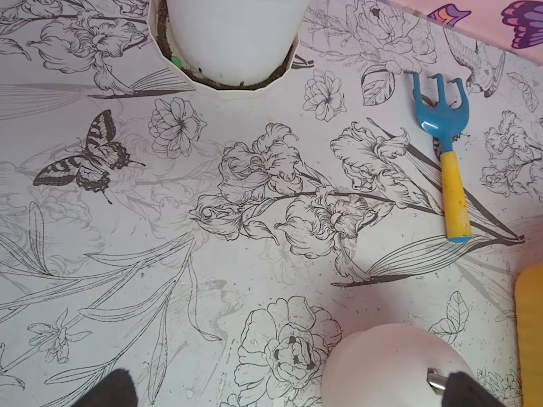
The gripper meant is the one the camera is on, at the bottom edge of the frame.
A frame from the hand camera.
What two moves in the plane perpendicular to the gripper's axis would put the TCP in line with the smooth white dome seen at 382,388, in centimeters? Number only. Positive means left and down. (-6.3, 11.4)
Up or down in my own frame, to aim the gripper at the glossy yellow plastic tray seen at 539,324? down
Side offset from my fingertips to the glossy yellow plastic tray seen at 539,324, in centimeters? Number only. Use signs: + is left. -26.6
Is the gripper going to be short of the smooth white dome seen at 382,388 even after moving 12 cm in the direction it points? No.
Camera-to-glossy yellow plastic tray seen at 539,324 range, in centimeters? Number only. 33.8
